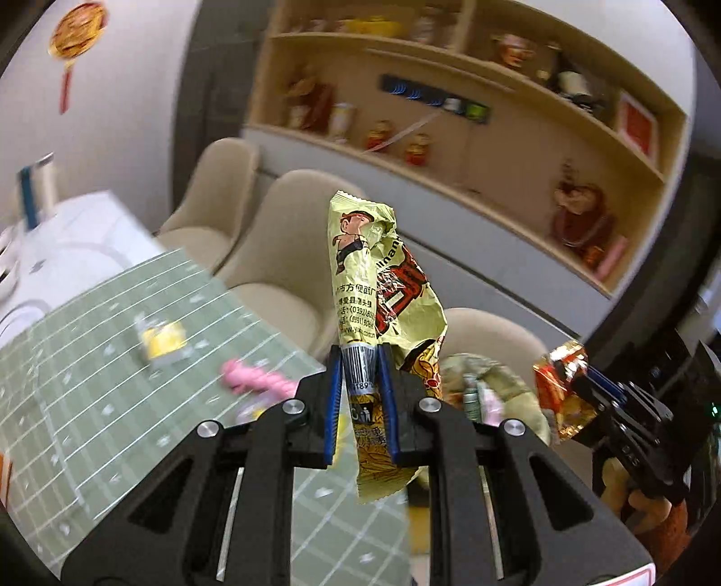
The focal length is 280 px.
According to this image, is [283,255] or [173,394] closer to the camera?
[173,394]

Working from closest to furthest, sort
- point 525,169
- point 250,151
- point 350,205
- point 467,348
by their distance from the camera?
point 350,205
point 467,348
point 525,169
point 250,151

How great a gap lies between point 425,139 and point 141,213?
192.7 cm

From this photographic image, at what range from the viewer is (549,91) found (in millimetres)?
560

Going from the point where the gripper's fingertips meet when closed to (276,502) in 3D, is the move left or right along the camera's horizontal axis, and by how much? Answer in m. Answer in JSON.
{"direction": "left", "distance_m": 0.017}

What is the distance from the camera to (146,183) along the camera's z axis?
142.5 centimetres

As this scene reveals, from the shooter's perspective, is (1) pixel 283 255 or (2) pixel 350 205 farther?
(1) pixel 283 255

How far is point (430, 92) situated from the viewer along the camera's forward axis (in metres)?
0.894

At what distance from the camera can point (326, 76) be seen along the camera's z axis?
3.472 ft

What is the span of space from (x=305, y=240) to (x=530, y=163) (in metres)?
0.920

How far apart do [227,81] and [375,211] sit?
4.909 ft

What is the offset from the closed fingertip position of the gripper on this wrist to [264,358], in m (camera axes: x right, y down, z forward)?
(-0.146, 0.076, 0.275)

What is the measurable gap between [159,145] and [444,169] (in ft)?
5.973

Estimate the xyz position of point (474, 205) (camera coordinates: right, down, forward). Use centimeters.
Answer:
(37.1, -25.9, 79.7)

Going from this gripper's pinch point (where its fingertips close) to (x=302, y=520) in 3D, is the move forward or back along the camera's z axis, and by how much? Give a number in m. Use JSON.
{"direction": "forward", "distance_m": 0.101}

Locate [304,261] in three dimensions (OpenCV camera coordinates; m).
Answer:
(-0.184, -0.090, 0.949)

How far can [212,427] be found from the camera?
6.4 centimetres

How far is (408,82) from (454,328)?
1.039 meters

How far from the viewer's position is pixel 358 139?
114.5 centimetres

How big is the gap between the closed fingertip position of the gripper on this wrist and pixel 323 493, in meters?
0.261

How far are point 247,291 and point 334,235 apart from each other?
0.964 m

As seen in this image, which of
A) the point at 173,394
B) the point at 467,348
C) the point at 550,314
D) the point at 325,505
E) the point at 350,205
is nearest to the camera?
the point at 350,205

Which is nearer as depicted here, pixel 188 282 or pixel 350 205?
pixel 350 205

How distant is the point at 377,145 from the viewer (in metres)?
1.070

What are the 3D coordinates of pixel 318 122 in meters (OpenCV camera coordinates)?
(-0.193, -0.803, 1.170)

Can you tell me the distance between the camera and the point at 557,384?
17.1 cm

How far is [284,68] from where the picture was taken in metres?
0.988
